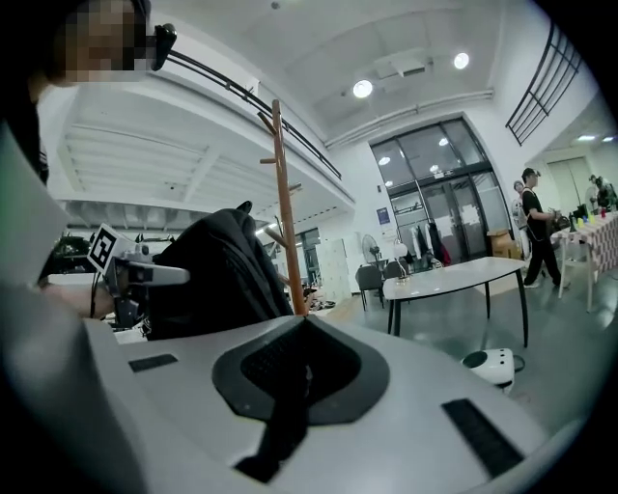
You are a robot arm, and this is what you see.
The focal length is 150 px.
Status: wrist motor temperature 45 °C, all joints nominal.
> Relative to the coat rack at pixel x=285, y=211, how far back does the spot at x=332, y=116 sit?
347 cm
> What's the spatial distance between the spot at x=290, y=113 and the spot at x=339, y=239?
382 cm
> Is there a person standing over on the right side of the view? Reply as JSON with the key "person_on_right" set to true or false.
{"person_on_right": true}
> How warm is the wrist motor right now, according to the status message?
The wrist motor is at 45 °C.
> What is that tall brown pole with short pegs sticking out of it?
It's a wooden coat rack.
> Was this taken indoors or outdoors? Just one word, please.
Indoors
